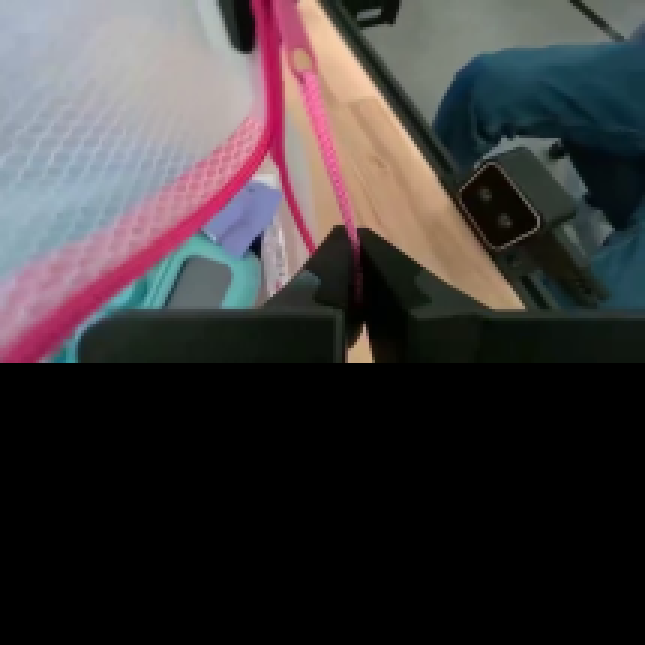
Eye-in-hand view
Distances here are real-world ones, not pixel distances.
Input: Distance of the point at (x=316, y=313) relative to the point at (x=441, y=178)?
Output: Best guess: 7.4 in.
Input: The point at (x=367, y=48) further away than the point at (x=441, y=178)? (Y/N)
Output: Y
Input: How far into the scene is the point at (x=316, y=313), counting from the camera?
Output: It's 1.3 in away.
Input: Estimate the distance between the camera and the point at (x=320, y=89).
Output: Depth: 9.4 in.
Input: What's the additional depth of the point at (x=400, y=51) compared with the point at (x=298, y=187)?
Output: Roughly 49.6 in farther from the camera.
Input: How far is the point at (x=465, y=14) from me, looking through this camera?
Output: Depth: 64.0 in.
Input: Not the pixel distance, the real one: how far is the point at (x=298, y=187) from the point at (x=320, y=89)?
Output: Around 3.2 in, point to point.
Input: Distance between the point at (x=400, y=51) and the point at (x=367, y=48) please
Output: Best guess: 52.3 in.
